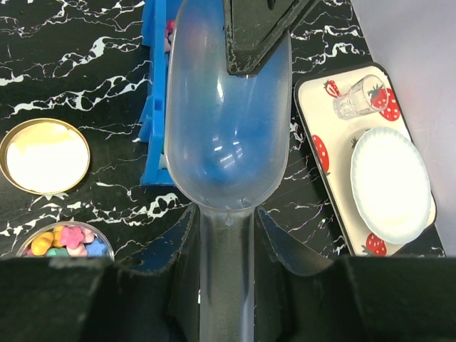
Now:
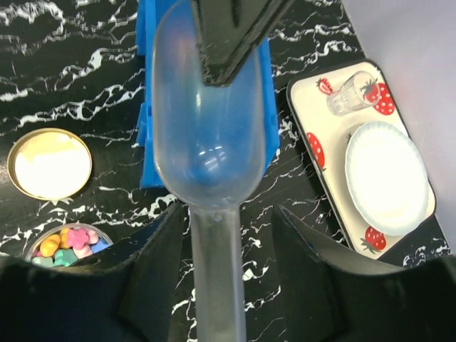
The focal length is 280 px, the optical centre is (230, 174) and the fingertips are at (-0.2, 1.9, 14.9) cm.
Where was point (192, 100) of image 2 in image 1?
[211, 91]
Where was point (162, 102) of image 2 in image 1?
[178, 91]
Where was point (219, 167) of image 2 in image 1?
[235, 165]
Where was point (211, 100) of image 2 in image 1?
[234, 91]
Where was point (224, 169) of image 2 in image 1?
[241, 167]
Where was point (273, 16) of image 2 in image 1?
[312, 0]
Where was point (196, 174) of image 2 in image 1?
[209, 172]
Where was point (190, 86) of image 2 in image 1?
[210, 75]
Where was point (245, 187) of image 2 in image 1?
[264, 188]
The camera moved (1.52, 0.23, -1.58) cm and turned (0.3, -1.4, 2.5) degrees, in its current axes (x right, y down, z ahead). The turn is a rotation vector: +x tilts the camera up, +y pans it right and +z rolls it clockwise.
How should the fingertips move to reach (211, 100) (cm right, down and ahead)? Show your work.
Match in image 1: (234, 91)
Lens distortion: small
Corrected for the turn = (234, 91) rotated by (-0.3, 1.4, -2.5) degrees = (237, 92)
Disparity in x = 237 − 211 = 26 px
Pixels from centre = 237 − 230 = 7 px
Depth = (focal length × move right − pixels from centre × move ahead) ÷ disparity = (280 × 1.52 − 7 × (-1.58)) ÷ 26 = (425.6 − (-11.06)) ÷ 26 = 436.66 ÷ 26 = 16.8 cm
Right of the camera = (x − centre x) × depth ÷ focal length = (211 − 230) × 16.8 ÷ 280 = -1.1 cm
Down from the camera = (y − centre y) × depth ÷ focal length = (100 − 174) × 16.8 ÷ 280 = -4.4 cm
From the fingertips = (right, down, depth) − fingertips = (-1.1, -4.4, 16.8) − (-0.2, 1.9, 14.9) = (-0.9, -6.3, 1.9) cm
Would closing now pinch that exact spot? no
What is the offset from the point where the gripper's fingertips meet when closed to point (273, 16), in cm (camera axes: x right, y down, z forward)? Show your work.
Match in image 1: (312, 0)
Lens distortion: small
Corrected for the turn = (312, 0) rotated by (-0.3, 1.4, -2.5) degrees = (312, -3)
Disparity in x = 312 − 273 = 39 px
Pixels from centre = 312 − 230 = 82 px
Depth = (focal length × move right − pixels from centre × move ahead) ÷ disparity = (280 × 1.52 − 82 × (-1.58)) ÷ 39 = (425.6 − (-129.56)) ÷ 39 = 555.16 ÷ 39 = 14.2 cm
Right of the camera = (x − centre x) × depth ÷ focal length = (273 − 230) × 14.2 ÷ 280 = 2.2 cm
Down from the camera = (y − centre y) × depth ÷ focal length = (16 − 174) × 14.2 ÷ 280 = -8.0 cm
From the fingertips = (right, down, depth) − fingertips = (2.2, -8.0, 14.2) − (-0.2, 1.9, 14.9) = (2.4, -9.9, -0.7) cm
Would closing now pinch that exact spot? no
